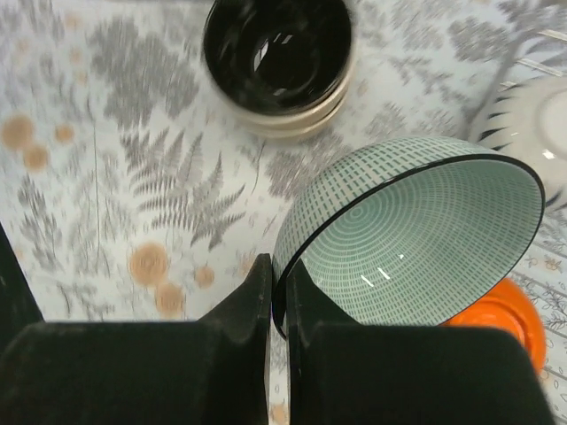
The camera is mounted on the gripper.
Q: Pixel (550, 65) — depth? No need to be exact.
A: 34 cm.
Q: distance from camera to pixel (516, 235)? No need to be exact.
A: 15 cm.
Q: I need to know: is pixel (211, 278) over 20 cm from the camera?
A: Yes.
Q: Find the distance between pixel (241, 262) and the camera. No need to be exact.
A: 33 cm.
